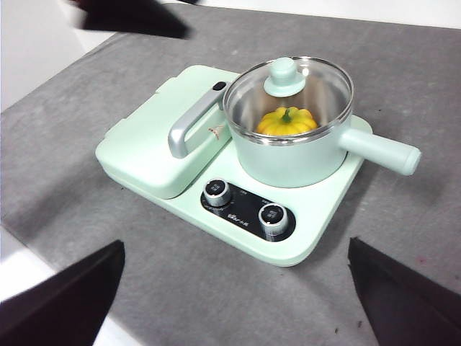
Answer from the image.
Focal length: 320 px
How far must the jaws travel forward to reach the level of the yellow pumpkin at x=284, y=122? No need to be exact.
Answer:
approx. 31 cm
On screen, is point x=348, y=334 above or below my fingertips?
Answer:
below
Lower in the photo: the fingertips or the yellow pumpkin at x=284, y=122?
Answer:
the fingertips
